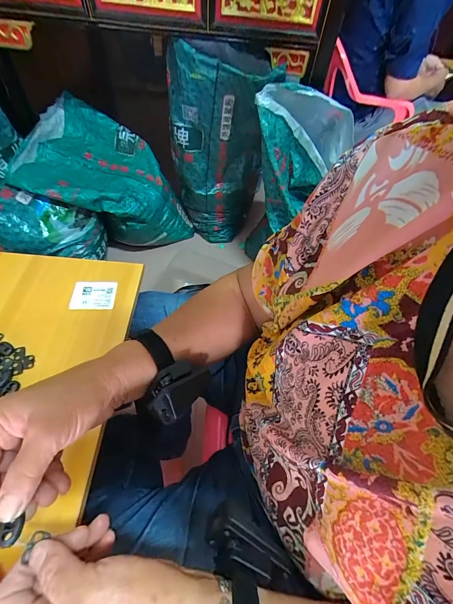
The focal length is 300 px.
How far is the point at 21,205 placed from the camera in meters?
0.86

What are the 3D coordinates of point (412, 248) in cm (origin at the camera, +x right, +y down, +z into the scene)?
(11.7, -3.3, 18.9)

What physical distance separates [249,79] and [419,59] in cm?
50.6

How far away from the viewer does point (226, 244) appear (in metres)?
1.20

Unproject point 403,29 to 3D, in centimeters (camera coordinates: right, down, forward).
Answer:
(45.9, -70.5, 77.8)

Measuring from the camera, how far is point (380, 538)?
0.576ft

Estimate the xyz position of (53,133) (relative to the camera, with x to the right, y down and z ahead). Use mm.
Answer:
(-557, -543, 965)

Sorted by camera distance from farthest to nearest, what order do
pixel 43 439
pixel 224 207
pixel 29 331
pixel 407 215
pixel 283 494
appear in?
pixel 224 207
pixel 29 331
pixel 283 494
pixel 43 439
pixel 407 215

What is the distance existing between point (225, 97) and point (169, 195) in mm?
382

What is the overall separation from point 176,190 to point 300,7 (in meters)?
0.63

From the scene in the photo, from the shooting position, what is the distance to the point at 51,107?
3.180 feet

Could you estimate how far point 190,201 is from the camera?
3.739 ft

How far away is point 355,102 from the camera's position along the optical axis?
962 mm

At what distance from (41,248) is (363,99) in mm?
1087

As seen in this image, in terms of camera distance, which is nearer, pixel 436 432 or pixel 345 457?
pixel 436 432

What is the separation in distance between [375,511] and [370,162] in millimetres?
226

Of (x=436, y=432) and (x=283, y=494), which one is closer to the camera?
(x=436, y=432)

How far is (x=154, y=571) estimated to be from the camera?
0.20 meters

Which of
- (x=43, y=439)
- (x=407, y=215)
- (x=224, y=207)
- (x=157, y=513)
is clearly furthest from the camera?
(x=224, y=207)

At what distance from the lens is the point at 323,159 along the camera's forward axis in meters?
0.87

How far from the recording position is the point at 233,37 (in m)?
0.75

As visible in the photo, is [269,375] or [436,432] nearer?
[436,432]

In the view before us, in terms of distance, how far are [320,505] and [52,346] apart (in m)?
0.35
